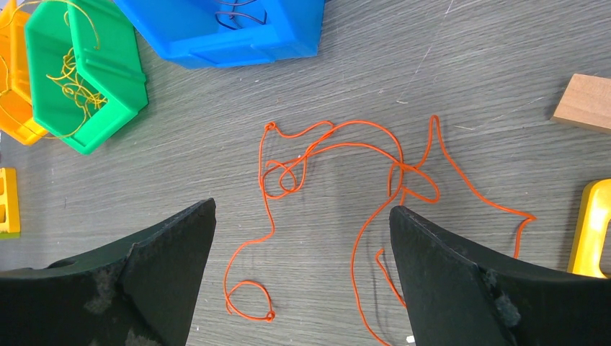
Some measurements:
To center the gripper on the green bin at (109, 68), go left or right?
(A) left
(B) right
=> A
To center the gripper on the small wood block at (584, 106), go left or right?
(A) left
(B) right
=> B
how far ahead of the gripper tips is the small wood block at (584, 106) along its axis
(A) 1.1 inches
(B) 7.3 inches
(C) 2.1 inches
(D) 3.9 inches
=> C
